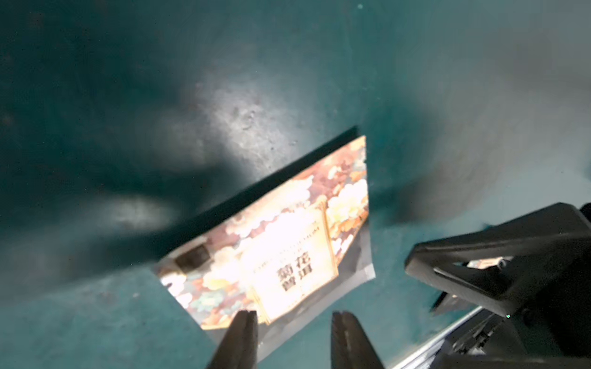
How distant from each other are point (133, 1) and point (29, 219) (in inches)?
2.05

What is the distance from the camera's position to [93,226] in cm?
8.3

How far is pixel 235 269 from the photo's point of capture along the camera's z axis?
4.74 inches

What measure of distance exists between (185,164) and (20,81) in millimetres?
38

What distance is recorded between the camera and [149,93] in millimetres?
71

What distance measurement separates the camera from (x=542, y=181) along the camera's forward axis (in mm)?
267

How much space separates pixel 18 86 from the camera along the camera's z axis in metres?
0.059

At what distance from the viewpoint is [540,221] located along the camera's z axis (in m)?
0.154

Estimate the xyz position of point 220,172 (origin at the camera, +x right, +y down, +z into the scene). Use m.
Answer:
(-0.022, -0.004, 0.094)

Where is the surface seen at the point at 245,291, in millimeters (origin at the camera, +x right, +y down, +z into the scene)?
(-20, 39, 131)

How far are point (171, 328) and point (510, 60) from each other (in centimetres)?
17.9

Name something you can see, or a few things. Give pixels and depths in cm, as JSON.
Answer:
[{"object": "brown tea bag", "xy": [279, 250], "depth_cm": 12.8}]

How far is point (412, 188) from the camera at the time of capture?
0.158 meters

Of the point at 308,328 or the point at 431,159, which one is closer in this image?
the point at 431,159

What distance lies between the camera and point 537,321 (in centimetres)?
17.0

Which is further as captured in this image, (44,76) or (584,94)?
(584,94)

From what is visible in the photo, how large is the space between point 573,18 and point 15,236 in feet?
0.780

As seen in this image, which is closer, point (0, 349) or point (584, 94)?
point (0, 349)
